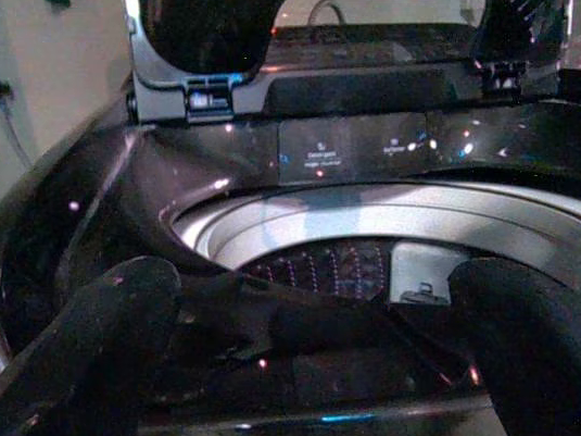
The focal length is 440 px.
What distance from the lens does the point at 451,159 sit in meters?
0.560

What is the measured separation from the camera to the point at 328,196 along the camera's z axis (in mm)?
565

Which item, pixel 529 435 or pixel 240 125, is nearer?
pixel 529 435

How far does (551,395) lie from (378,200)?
52.7cm

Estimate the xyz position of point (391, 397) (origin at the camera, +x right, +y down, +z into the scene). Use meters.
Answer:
(0.028, 0.050, 0.123)

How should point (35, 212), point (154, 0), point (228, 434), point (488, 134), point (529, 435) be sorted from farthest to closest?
1. point (488, 134)
2. point (154, 0)
3. point (35, 212)
4. point (228, 434)
5. point (529, 435)

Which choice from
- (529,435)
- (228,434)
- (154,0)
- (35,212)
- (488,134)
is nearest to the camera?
(529,435)

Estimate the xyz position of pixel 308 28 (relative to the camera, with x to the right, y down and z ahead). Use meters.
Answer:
(0.022, -0.229, 0.544)

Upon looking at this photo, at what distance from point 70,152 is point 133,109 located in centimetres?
18.0

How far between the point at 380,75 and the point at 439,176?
161 millimetres

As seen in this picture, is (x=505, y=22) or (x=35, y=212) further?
(x=505, y=22)

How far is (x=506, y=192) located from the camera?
551 mm

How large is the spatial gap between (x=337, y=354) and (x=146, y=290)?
0.077 metres

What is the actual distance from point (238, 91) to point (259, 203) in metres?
0.136

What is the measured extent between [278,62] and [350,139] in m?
0.120

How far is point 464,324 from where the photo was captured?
9.7cm

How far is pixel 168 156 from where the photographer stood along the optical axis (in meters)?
0.435

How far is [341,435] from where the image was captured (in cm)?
11.9

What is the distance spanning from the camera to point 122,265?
92 mm

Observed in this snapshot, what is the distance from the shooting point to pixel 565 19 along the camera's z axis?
49.0 centimetres

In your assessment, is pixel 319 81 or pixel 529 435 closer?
pixel 529 435

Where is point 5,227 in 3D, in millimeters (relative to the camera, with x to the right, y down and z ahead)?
(-119, 4, 181)

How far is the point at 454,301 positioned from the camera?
103mm
